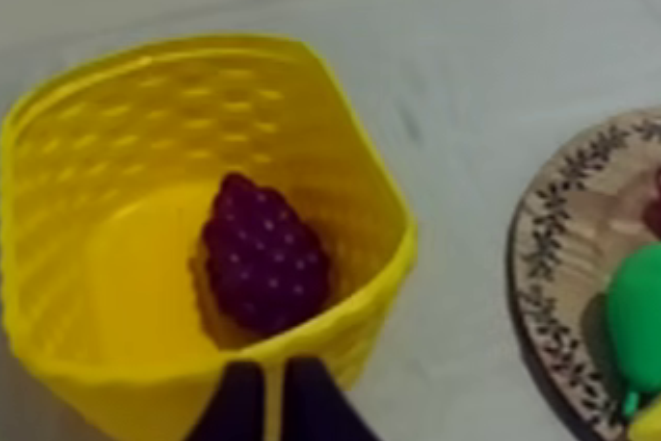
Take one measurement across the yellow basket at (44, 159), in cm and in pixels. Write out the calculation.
True size ≈ 19.4 cm
Opposite edges: (3, 305), (382, 162)
Apparent size = √((382 − 3)² + (305 − 162)²) = 405 px
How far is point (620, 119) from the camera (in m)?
0.54
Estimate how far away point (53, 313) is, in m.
0.42
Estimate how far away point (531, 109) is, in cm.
56.9
